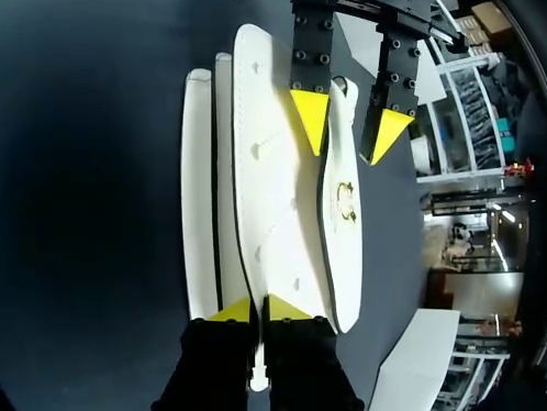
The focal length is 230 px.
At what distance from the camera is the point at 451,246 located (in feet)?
10.37

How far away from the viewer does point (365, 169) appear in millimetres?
309

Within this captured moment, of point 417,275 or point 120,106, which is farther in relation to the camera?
point 417,275

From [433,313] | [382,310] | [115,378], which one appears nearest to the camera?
[115,378]

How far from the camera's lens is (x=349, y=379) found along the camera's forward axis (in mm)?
267

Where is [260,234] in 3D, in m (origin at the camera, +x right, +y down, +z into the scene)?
(-0.006, 0.014, 0.109)

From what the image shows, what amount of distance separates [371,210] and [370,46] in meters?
0.29

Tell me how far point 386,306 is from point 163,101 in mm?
429

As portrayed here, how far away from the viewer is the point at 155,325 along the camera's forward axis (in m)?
0.11

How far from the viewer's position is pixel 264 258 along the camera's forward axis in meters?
0.11

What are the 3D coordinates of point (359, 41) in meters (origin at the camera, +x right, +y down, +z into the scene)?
(0.162, -0.298, 0.325)

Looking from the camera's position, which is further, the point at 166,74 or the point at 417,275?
the point at 417,275

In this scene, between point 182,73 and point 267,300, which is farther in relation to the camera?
point 182,73

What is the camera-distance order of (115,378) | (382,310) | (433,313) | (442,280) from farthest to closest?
(442,280) → (433,313) → (382,310) → (115,378)

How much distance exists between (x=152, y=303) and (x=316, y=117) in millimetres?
144

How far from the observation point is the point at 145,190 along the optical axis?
0.388 feet

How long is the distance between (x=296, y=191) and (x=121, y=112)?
0.378ft

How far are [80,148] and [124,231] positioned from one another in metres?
0.05

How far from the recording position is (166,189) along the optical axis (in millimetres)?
127

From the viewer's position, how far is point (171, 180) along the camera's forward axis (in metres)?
0.13

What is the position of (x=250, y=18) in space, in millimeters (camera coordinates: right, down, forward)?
(-20, -200, 188)

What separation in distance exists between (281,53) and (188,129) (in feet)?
0.28

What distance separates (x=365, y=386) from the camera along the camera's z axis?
312mm
